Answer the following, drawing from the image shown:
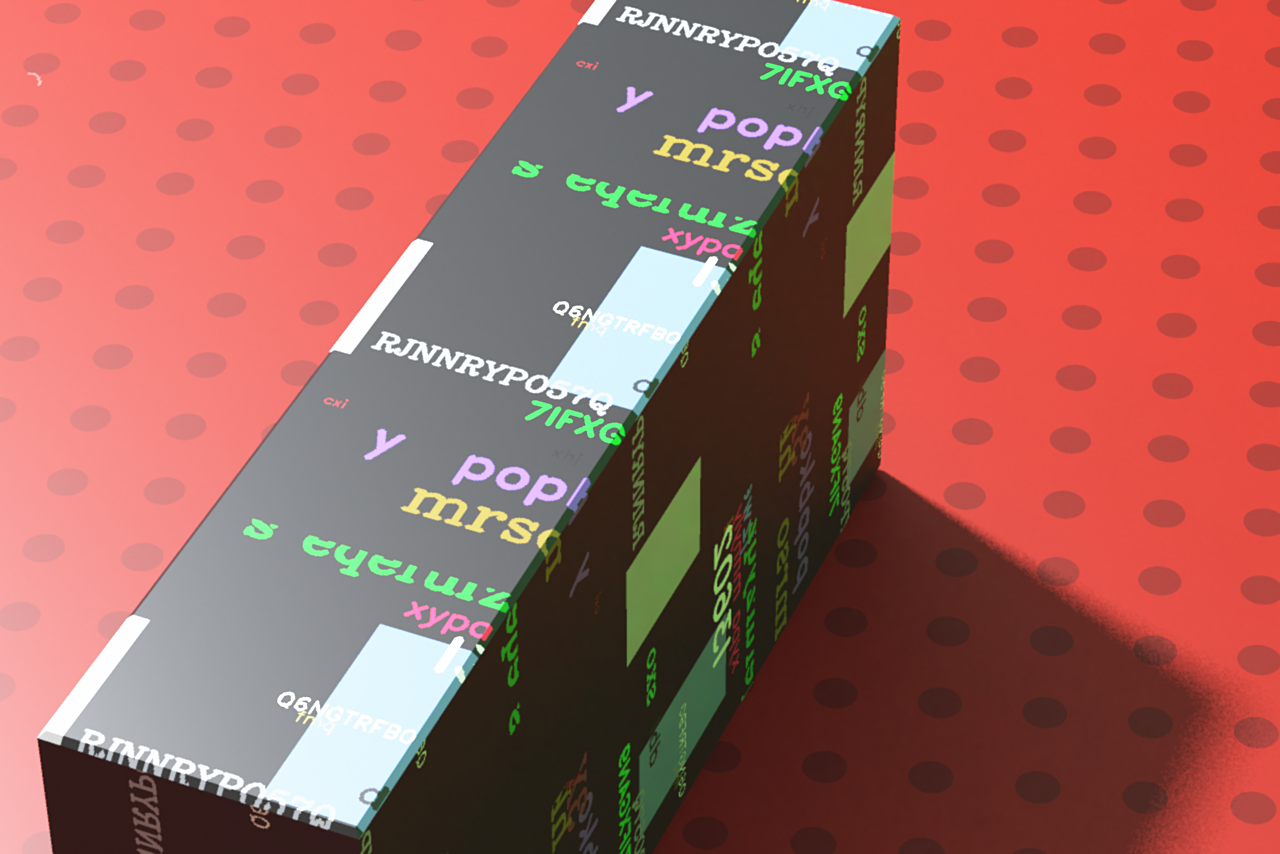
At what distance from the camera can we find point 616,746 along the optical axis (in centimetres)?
54.9

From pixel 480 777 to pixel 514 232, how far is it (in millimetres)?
81

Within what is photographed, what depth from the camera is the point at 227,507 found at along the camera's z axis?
508 mm

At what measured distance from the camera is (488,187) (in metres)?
0.556

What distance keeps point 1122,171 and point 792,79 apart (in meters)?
0.134

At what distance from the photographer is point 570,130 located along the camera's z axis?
565 millimetres

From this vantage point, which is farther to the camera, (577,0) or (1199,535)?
(577,0)

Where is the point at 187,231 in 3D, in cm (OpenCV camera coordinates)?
(-7.2, -3.1, 68.3)

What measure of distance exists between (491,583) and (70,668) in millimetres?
127

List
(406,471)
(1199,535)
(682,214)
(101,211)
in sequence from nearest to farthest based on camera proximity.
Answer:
(406,471) < (682,214) < (1199,535) < (101,211)

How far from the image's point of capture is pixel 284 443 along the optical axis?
0.517 m

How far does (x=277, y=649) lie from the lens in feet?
1.607

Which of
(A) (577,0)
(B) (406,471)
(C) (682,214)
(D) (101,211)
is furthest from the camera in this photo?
(A) (577,0)

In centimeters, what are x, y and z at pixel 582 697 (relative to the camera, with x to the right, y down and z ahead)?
(-0.7, 3.4, 53.0)

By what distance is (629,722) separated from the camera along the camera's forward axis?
0.552 metres

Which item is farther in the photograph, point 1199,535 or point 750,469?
point 1199,535

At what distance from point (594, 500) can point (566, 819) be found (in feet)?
0.153

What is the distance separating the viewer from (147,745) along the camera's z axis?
47.8 centimetres

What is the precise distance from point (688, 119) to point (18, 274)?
151 millimetres

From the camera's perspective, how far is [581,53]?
578 mm

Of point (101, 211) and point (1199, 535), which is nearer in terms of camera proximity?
point (1199, 535)

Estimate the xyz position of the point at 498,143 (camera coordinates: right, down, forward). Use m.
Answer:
(-0.019, -0.037, 0.563)
